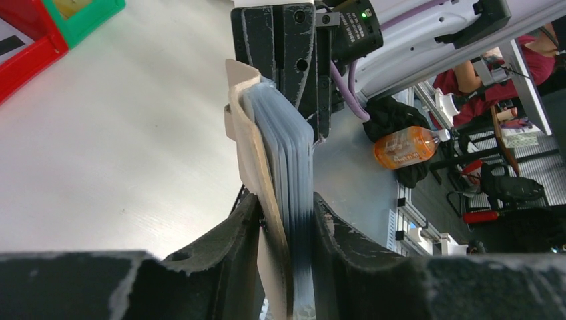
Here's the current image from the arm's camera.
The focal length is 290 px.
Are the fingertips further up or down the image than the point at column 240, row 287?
up

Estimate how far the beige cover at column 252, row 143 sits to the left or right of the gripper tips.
left 0.010 m

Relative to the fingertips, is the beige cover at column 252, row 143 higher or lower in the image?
higher

